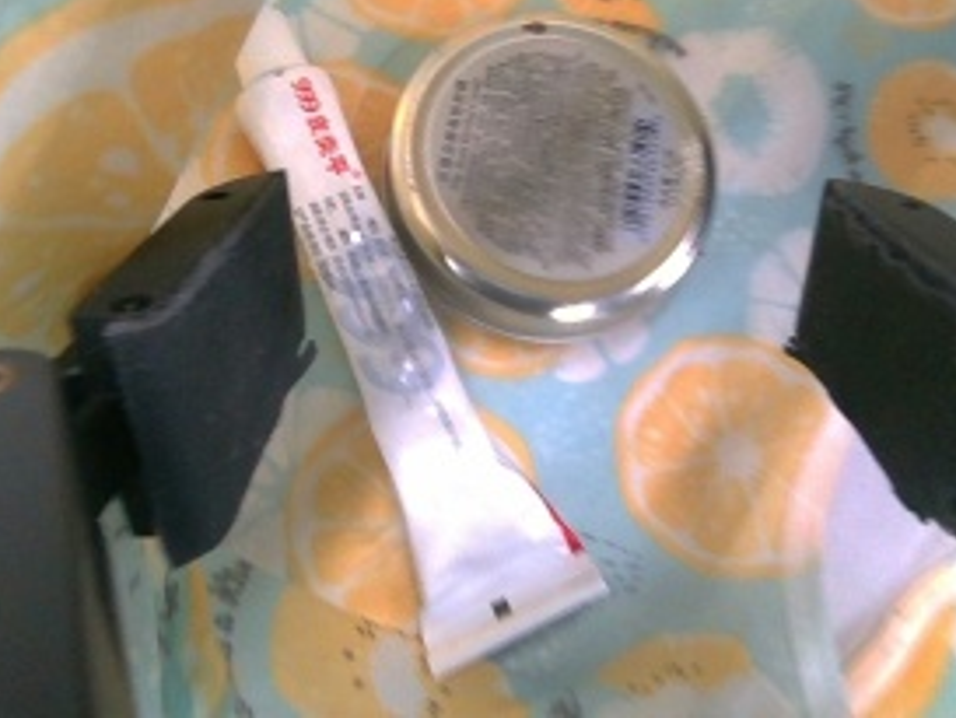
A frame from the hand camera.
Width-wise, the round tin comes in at 0.068 m.
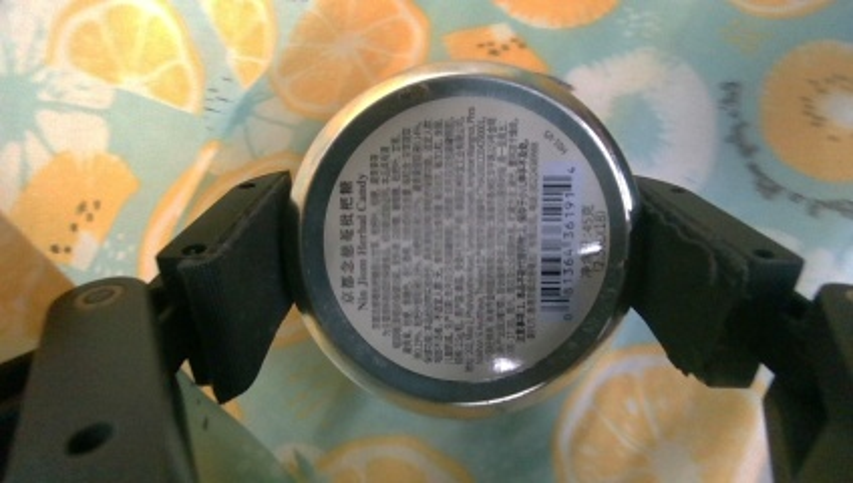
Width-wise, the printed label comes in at 0.049 m.
